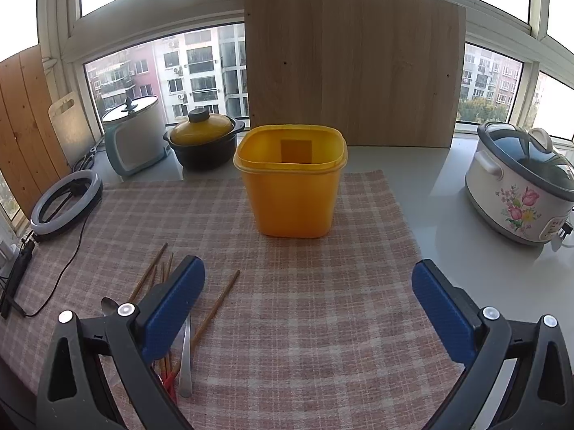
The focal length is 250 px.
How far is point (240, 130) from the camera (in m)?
0.537
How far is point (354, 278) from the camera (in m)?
0.329
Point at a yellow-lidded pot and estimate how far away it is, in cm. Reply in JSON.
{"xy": [203, 127], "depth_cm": 50.5}
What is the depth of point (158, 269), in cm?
32.7
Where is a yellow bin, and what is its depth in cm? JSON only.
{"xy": [289, 165], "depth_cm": 29.3}
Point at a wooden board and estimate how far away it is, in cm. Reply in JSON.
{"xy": [366, 61], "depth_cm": 52.0}
